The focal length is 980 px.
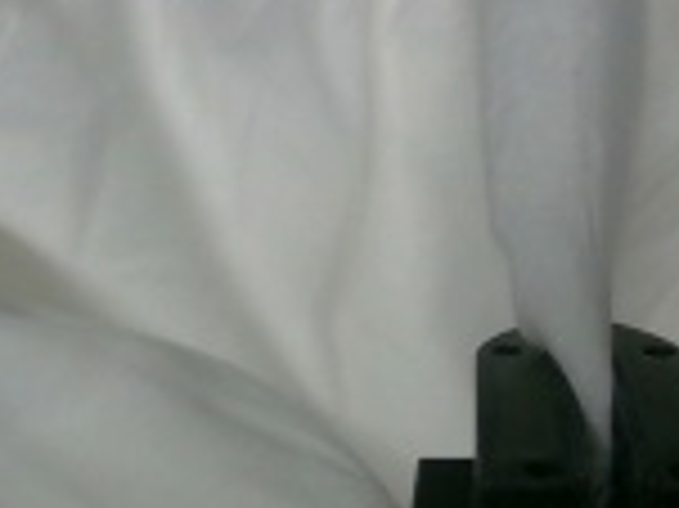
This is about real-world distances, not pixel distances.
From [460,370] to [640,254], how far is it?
55mm

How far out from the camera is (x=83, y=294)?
0.230 metres

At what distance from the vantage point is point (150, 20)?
29.1 cm

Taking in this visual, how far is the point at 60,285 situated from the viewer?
23.1 centimetres

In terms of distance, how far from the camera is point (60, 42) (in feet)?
0.937

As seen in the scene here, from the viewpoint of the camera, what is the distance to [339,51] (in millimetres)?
281

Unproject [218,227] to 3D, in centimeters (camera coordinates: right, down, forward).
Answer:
(-2.8, -0.6, 24.1)

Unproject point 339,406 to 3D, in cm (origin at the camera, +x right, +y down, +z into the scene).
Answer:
(0.0, 3.4, 21.5)

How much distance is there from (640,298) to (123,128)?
0.448 ft

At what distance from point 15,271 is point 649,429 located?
7.14 inches

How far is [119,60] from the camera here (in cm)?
27.9

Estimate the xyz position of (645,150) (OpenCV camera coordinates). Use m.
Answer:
(0.079, -0.027, 0.250)

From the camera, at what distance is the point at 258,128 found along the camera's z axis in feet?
0.869

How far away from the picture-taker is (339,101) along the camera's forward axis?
0.887 ft

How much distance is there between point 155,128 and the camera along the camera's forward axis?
261 mm

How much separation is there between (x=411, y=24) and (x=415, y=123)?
1.45 inches
